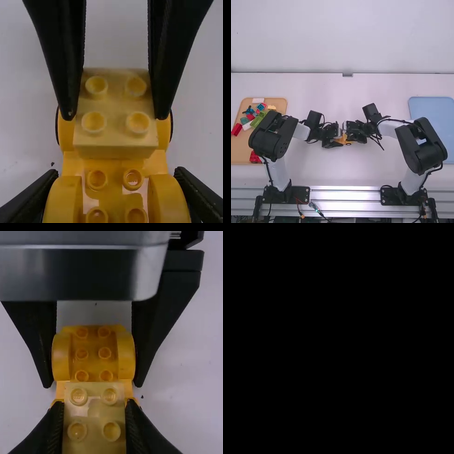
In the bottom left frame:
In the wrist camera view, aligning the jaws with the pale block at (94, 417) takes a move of 0.0 centimetres right and 0.2 centimetres down.
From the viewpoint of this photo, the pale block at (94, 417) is 9.4 centimetres away.
